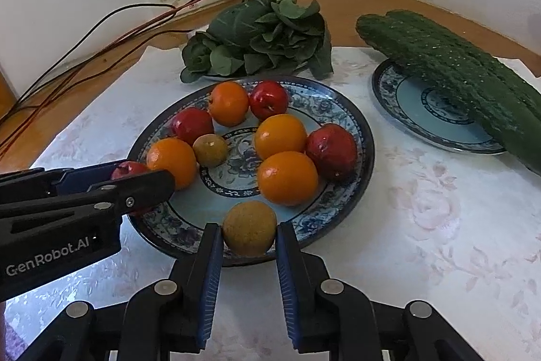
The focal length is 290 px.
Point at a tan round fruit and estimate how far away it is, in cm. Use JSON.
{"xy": [248, 226], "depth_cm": 11.3}
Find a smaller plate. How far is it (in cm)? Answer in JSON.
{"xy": [418, 105], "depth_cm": 21.6}
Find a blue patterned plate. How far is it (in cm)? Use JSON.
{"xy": [174, 226], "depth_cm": 17.5}
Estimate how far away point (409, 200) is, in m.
0.162
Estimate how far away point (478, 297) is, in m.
0.108
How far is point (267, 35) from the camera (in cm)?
26.1
